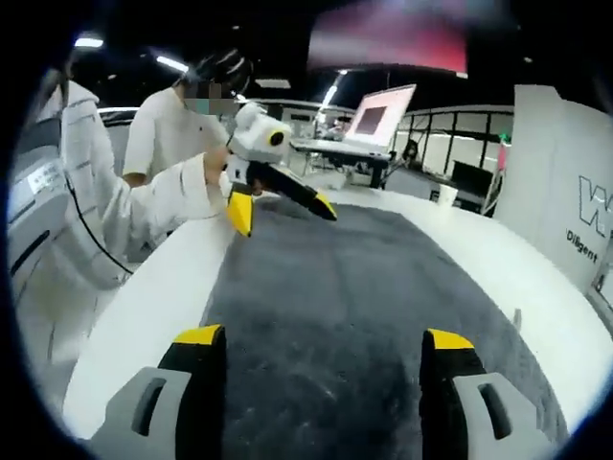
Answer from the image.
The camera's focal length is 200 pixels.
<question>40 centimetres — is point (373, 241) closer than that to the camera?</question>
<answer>Yes.</answer>
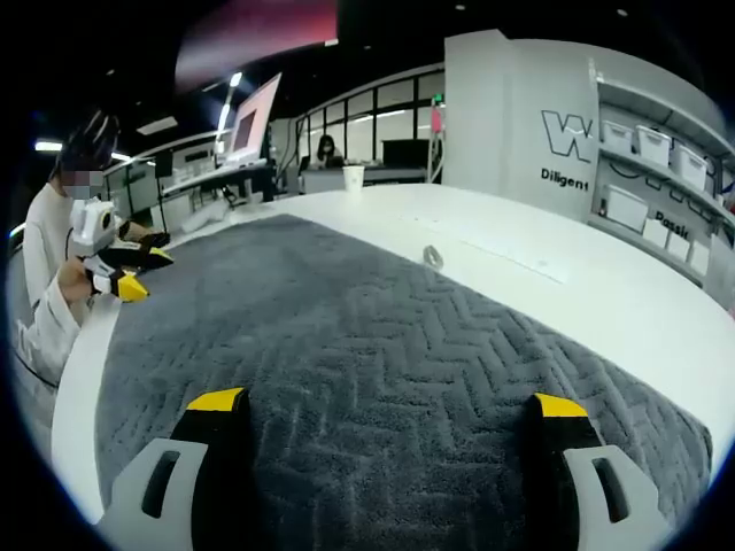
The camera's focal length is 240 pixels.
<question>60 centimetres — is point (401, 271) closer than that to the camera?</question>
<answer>Yes.</answer>
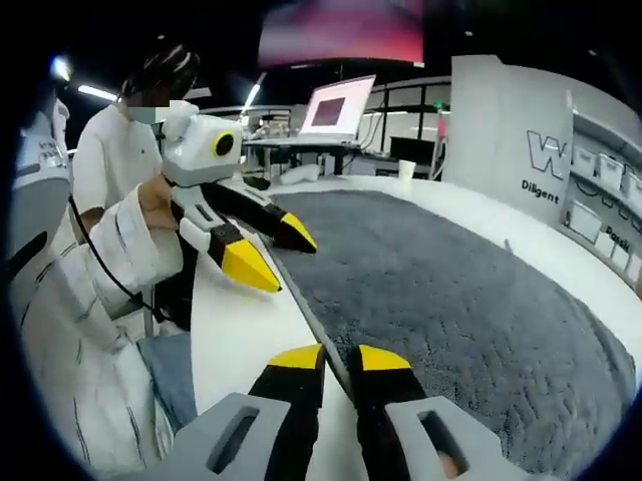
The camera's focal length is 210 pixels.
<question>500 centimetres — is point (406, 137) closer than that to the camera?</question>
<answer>Yes.</answer>
